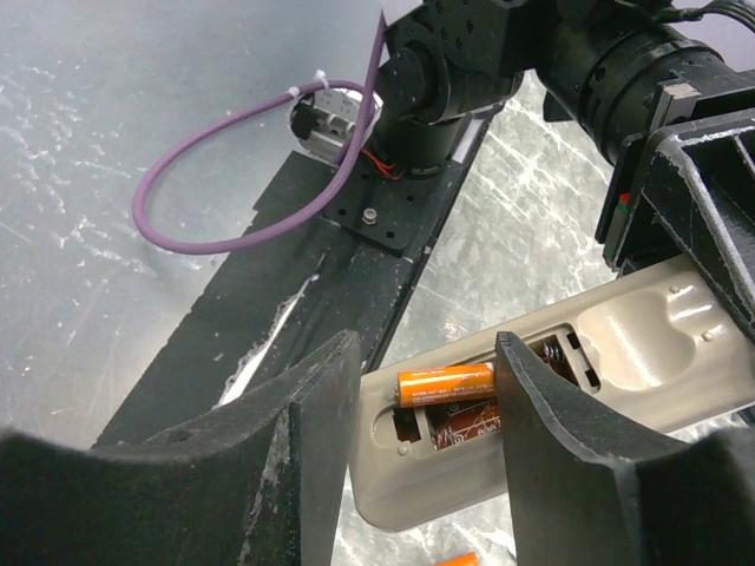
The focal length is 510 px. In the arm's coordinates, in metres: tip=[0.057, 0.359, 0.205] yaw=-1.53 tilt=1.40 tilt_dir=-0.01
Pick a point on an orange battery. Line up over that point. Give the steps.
Orange battery: at (451, 383)
Spot straight below the gripper: (418, 355)
Offset right in the picture: about 0.008 m
Offset up in the picture: about -0.010 m
Picture right, in the arm's axes = (cos(yaw), sin(yaw)) = (cos(-1.53), sin(-1.53)) = (0.041, -0.999)
Picture up, in the arm's axes = (-sin(yaw), cos(yaw)) = (0.999, 0.041)
Move = offset right * picture right + offset up * picture up = 0.008 * (0.041, -0.999) + (-0.010) * (0.999, 0.041) = (-0.010, -0.008) m
Goal = tip + move = (0.057, 0.359) + (-0.010, -0.008) = (0.047, 0.351) m
Length of the move = sqrt((-0.010)^2 + (-0.008)^2) = 0.013 m
Already lined up (within 0.02 m)? 0.013 < 0.02, so yes
